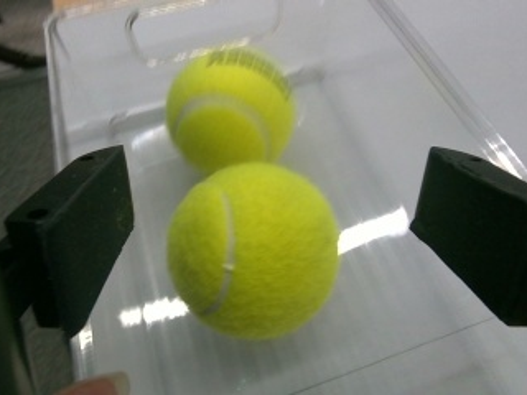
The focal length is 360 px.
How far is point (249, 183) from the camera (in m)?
0.135
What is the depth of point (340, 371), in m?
0.161
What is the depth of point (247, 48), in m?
0.255
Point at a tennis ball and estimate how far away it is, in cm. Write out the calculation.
Pixel: (231, 107)
Edges: (166, 120), (291, 97)
Span in pixels = sqrt((291 - 166)^2 + (120 - 97)^2) = 127 px
Physical span ≈ 6.5 cm
Distance from the camera = focal length * physical span / span in pixels = 360 * 6.5 / 127 = 18.4 cm
